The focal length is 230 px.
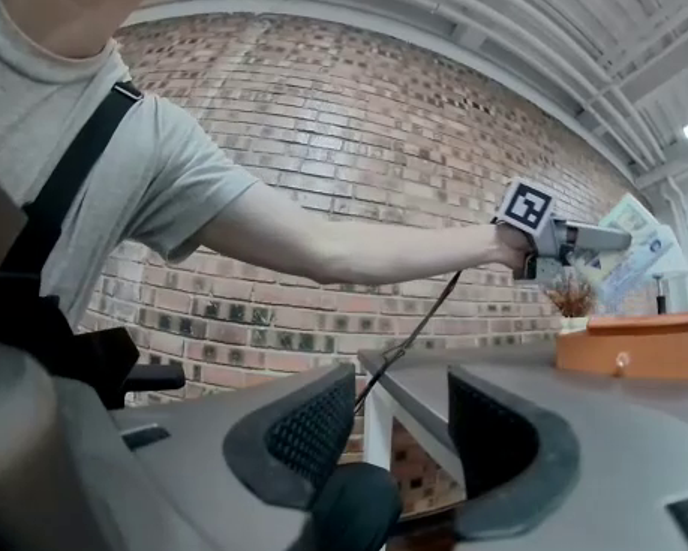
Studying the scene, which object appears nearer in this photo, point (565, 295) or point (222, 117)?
point (565, 295)

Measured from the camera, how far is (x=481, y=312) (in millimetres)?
675

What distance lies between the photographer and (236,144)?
25.27 inches

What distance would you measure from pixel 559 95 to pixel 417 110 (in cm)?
162.4

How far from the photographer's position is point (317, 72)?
27.86 inches

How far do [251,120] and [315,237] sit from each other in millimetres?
664

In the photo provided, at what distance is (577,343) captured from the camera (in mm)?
213

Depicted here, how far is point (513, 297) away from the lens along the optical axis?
0.698 meters

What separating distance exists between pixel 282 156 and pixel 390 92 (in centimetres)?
52.8

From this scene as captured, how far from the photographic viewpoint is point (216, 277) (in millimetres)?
592

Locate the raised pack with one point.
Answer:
[645, 252]

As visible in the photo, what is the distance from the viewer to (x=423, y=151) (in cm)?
72.0

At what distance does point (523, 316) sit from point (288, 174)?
978 millimetres

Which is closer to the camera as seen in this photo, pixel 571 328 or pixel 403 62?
pixel 571 328

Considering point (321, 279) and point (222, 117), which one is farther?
point (222, 117)

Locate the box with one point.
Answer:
[634, 345]

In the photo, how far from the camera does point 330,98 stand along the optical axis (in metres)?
0.700

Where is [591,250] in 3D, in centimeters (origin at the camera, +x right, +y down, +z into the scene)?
(32.1, -2.7, 18.8)

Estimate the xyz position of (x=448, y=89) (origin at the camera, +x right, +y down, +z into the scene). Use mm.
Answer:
(455, -888, 788)
